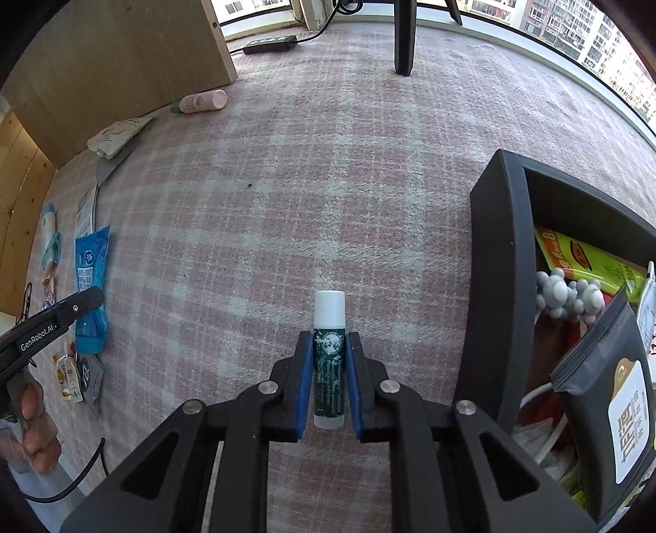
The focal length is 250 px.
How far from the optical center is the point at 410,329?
13.4 cm

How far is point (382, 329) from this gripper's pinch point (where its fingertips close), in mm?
30

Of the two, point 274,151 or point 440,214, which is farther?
point 274,151

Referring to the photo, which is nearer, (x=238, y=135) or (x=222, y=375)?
(x=222, y=375)

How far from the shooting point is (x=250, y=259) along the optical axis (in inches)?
6.10

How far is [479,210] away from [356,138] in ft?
0.325

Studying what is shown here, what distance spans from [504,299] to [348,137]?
0.146m

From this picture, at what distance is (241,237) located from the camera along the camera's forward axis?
0.522 ft

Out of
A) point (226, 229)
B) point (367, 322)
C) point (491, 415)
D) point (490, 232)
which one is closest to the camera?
point (491, 415)

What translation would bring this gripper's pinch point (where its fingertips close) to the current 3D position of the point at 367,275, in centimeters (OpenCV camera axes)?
(2.1, -3.6, 1.4)

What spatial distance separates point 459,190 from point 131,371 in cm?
29.0

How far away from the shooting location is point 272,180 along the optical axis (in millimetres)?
164

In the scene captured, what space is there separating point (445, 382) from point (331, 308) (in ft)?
0.264

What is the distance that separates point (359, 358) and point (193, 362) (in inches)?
4.71

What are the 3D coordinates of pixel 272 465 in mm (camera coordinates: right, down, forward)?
(-37, 124, 127)

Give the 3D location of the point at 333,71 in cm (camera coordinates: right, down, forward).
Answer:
(0.5, -19.4, 18.3)

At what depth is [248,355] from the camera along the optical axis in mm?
143

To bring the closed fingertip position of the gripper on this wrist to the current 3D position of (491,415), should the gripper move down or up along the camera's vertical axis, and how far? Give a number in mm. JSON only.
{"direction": "down", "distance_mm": 22}

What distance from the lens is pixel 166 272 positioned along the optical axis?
16.4cm

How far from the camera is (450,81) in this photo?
0.537 feet

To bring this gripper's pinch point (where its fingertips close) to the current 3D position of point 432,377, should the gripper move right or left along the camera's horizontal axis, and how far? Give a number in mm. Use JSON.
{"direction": "right", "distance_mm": 58}

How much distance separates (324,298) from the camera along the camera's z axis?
0.124 m

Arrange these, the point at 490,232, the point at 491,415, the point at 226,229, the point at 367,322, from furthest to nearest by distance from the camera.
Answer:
the point at 226,229, the point at 367,322, the point at 490,232, the point at 491,415

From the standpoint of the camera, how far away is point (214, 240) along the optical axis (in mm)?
162

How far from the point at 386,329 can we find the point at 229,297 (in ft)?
0.322

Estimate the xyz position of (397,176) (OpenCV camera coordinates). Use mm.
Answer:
(45, -64, 152)
